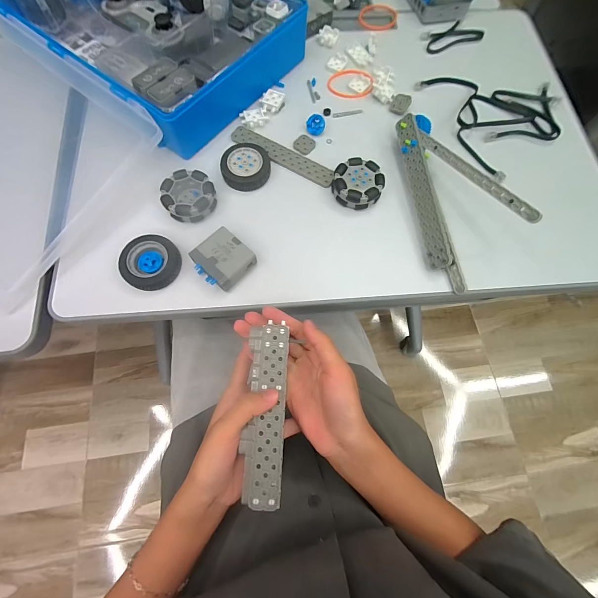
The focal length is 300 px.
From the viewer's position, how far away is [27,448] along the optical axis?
81.6 centimetres

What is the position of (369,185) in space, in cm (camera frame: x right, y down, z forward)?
(8.4, -13.6, 36.1)

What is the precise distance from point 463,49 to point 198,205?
47.1cm

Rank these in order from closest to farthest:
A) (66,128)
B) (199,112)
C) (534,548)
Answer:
(534,548) → (199,112) → (66,128)

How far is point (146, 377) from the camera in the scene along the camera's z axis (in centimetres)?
90.5

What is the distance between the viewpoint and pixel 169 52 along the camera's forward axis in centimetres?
38.2

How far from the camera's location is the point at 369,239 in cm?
36.9

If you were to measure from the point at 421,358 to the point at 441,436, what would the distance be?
0.729 ft

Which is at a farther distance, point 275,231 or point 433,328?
point 433,328

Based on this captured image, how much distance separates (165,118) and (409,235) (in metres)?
0.311

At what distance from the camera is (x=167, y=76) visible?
1.145 ft

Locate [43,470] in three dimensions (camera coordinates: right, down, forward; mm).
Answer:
(-679, 457, 804)

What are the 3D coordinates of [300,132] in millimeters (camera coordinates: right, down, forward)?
(2, -226, 410)

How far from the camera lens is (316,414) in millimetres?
282

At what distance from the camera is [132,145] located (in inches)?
13.65

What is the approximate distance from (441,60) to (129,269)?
1.759 ft

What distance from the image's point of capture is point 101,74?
1.142ft

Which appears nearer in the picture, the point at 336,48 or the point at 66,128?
the point at 66,128

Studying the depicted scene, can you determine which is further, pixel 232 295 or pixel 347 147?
pixel 347 147

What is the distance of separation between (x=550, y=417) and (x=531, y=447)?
0.364ft

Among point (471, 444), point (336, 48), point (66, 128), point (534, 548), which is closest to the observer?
point (534, 548)

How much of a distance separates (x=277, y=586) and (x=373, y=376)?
297mm

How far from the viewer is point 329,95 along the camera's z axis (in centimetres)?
43.3
